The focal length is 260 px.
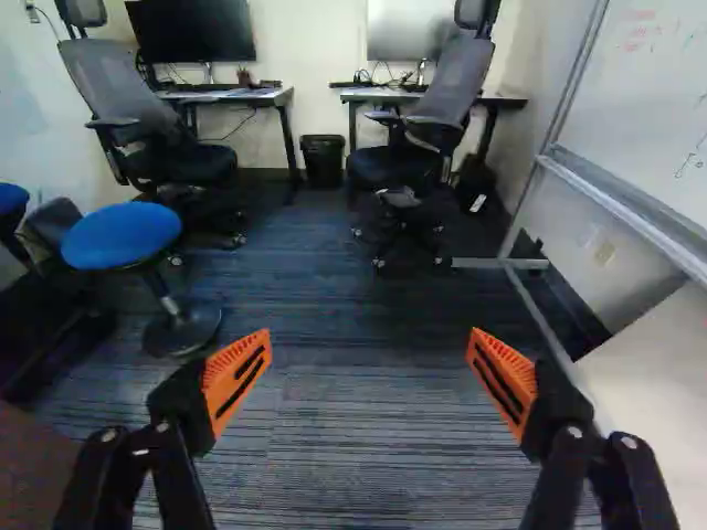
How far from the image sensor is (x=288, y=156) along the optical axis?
7.755 feet

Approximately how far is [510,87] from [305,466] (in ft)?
8.606

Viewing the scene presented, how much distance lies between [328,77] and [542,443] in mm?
2604

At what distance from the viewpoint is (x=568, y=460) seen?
9.2 cm

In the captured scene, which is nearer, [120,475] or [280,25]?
[120,475]

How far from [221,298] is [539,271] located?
1.778 m

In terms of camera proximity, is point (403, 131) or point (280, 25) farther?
point (280, 25)

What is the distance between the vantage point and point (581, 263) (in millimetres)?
1247

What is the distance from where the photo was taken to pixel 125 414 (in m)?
0.923

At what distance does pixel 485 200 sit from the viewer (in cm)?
207.0

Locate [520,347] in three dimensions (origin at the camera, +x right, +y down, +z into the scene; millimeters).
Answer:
(705, 324, 1173)

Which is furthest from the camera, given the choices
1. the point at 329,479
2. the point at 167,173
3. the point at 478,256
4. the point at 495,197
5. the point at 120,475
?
the point at 495,197

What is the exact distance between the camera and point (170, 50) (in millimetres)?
1852

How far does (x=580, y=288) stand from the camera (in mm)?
1247

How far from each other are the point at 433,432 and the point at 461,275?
884 mm

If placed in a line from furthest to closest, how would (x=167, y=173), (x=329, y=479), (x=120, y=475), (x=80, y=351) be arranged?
(x=167, y=173)
(x=80, y=351)
(x=329, y=479)
(x=120, y=475)

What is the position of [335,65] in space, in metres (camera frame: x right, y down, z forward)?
(-0.220, -1.636, 2.038)

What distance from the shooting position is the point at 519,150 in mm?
1818

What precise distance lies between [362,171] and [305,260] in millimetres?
634

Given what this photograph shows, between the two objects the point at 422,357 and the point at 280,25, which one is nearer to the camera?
the point at 422,357

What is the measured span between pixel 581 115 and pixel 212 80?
252.5 centimetres

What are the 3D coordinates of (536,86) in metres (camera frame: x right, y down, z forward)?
(1.091, -1.191, 1.633)

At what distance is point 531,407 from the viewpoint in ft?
0.378
